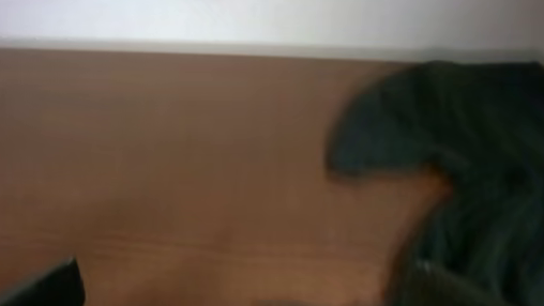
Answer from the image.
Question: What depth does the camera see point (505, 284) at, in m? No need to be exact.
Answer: Around 0.27m

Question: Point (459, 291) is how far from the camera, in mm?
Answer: Around 77mm

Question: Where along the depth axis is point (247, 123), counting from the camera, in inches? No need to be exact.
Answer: Around 17in

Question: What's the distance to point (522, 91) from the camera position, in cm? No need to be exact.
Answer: Around 52cm

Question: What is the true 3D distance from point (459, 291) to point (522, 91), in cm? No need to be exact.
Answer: Around 56cm

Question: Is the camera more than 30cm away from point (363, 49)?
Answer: Yes

